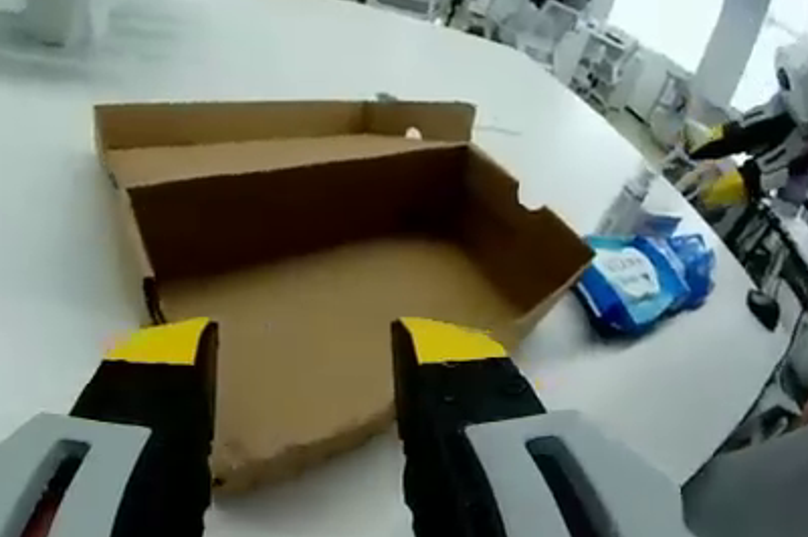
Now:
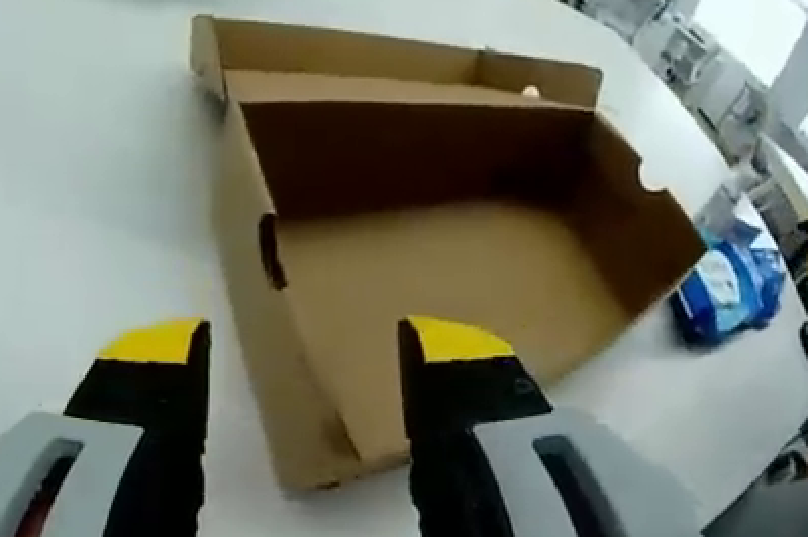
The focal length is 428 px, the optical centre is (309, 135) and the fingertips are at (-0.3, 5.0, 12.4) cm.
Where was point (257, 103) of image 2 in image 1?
[141, 187]
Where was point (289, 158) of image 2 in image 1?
[180, 225]
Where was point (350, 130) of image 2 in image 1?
[233, 196]
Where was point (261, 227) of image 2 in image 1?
[145, 289]
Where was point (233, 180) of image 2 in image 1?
[127, 251]
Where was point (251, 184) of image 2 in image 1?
[136, 256]
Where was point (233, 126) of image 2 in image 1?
[122, 207]
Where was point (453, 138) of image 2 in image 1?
[332, 190]
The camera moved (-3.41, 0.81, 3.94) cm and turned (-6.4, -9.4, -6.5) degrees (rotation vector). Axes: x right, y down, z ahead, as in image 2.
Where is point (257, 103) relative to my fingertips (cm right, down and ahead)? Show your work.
In image 1: (141, 187)
Lens distortion: too large to triangulate
Estimated depth ~ 19.4 cm
Right of the camera = (x - centre x) * depth / focal length = (257 - 309) * 19.4 / 428 = -2.4 cm
Down from the camera = (y - centre y) * depth / focal length = (103 - 135) * 19.4 / 428 = -1.5 cm
Offset = (right, down, depth) - fingertips = (-2.4, -1.5, 19.4) - (-0.3, 5.0, 12.4) = (-2.1, -6.5, 7.0) cm
If I closed now, would that point be between the fingertips? no
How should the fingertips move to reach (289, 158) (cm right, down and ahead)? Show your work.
In image 1: (180, 225)
Lens distortion: too large to triangulate
Estimated depth ~ 22.5 cm
Right of the camera = (x - centre x) * depth / focal length = (289 - 309) * 22.5 / 428 = -1.1 cm
Down from the camera = (y - centre y) * depth / focal length = (158 - 135) * 22.5 / 428 = 1.2 cm
Offset = (right, down, depth) - fingertips = (-1.1, 1.2, 22.5) - (-0.3, 5.0, 12.4) = (-0.8, -3.8, 10.1) cm
If I closed now, would that point be between the fingertips? no
